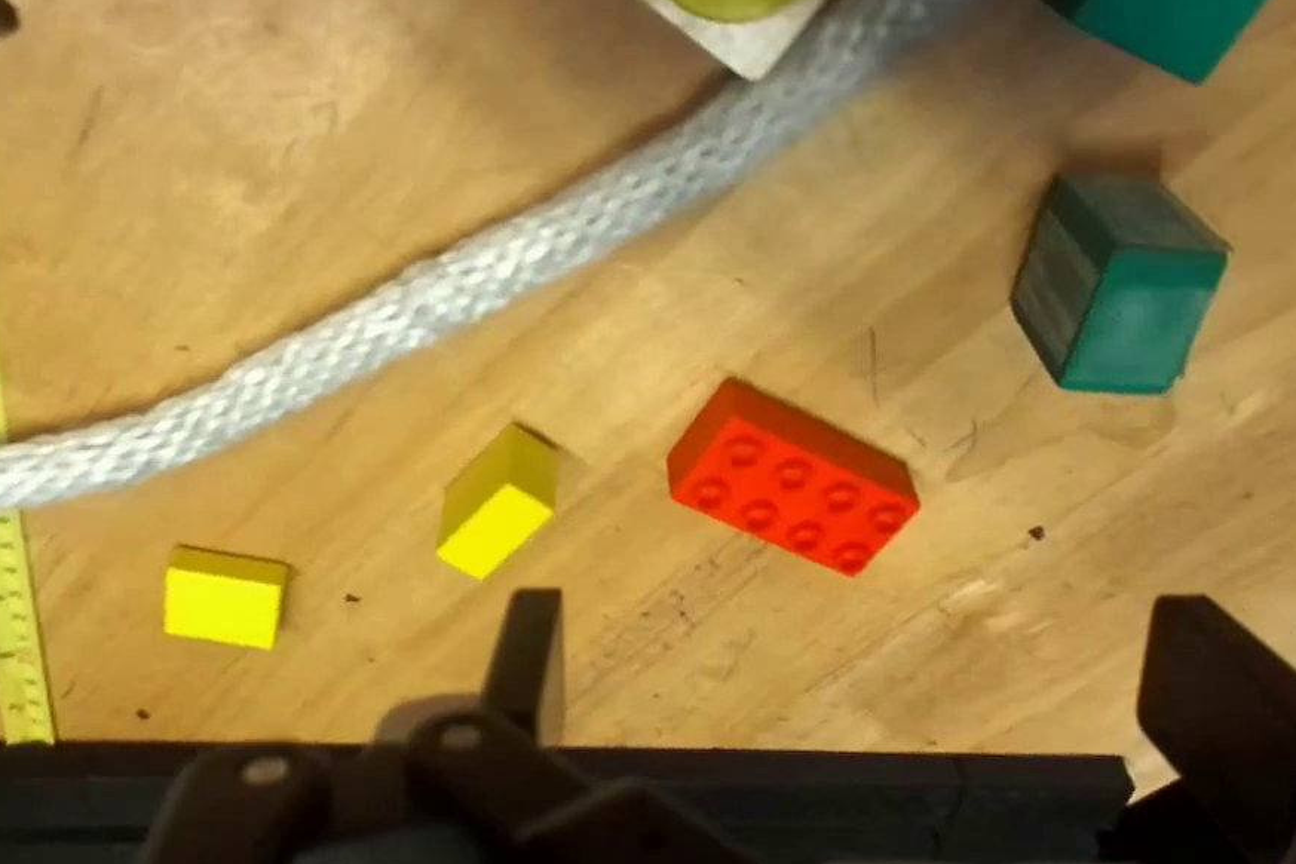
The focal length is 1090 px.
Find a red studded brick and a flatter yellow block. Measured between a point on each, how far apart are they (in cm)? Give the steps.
Red studded brick: at (796, 477), depth ~ 29.2 cm
Flatter yellow block: at (224, 597), depth ~ 32.3 cm
Offset in the image plane ~ 16.9 cm
Depth offset = 32.3 - 29.2 = 3.1 cm
Distance = sqrt(offset in the image plane**2 + depth offset**2) = sqrt(16.9**2 + 3.1**2) = 17.2 cm
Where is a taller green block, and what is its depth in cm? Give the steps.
Pixel: (1121, 287)
Edge pixels: (1026, 243), (1206, 315)
Size in pixels = sqrt((1206 - 1026)**2 + (315 - 243)**2) = 194 px
Actual size ~ 4.6 cm
Distance = focal length * actual size / size in pixels = 1090 * 4.6 / 194 = 25.8 cm
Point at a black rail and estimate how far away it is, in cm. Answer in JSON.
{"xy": [826, 806], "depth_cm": 39.5}
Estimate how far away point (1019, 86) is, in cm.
25.0
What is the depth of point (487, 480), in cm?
29.1
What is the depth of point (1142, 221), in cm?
24.4
